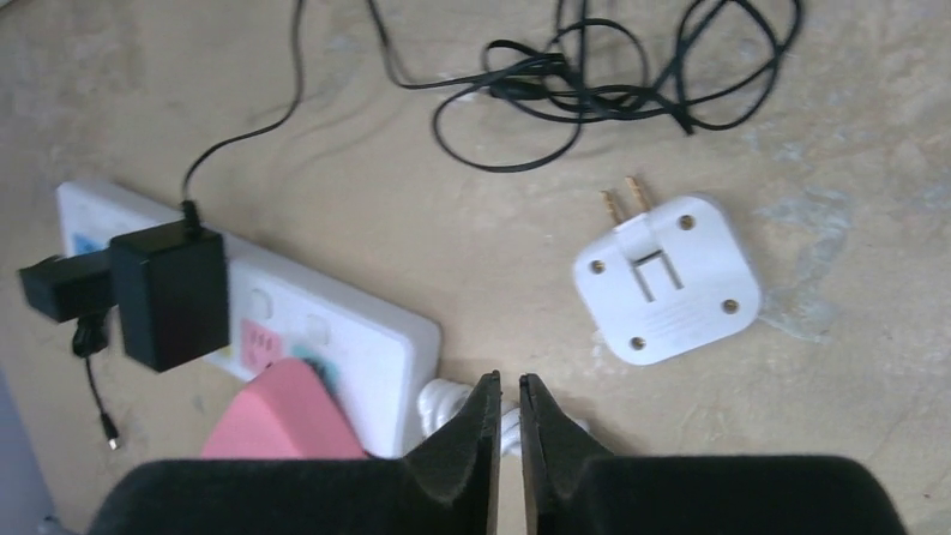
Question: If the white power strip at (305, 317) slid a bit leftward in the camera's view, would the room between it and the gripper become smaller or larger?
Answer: larger

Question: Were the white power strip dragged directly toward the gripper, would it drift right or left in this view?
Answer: right

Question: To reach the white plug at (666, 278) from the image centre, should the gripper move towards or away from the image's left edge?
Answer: away from

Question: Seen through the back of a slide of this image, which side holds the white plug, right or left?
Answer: left

